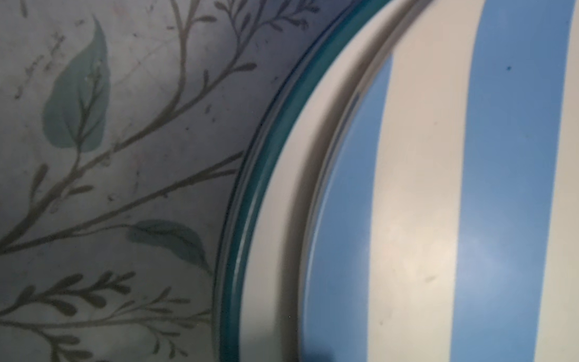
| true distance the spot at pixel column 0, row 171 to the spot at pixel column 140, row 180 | 0.032 m |
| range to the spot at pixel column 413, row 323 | 0.098 m |
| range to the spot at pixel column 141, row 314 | 0.109 m |
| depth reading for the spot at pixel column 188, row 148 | 0.108 m |
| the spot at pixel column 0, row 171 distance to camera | 0.095 m |
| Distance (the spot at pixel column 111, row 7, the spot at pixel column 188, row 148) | 0.039 m |
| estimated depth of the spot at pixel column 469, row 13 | 0.085 m |
